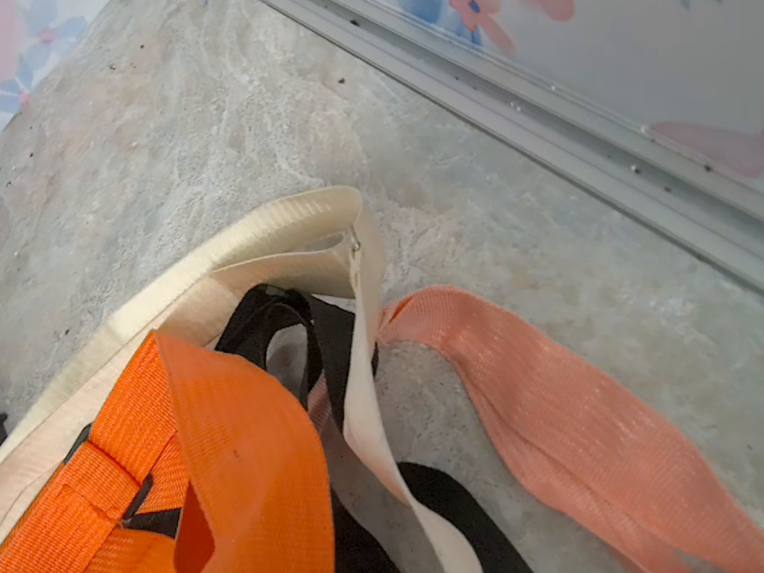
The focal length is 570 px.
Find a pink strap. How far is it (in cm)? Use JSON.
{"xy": [596, 455], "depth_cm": 20.4}
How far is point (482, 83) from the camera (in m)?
0.321
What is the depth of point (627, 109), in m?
0.266
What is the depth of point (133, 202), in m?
0.404
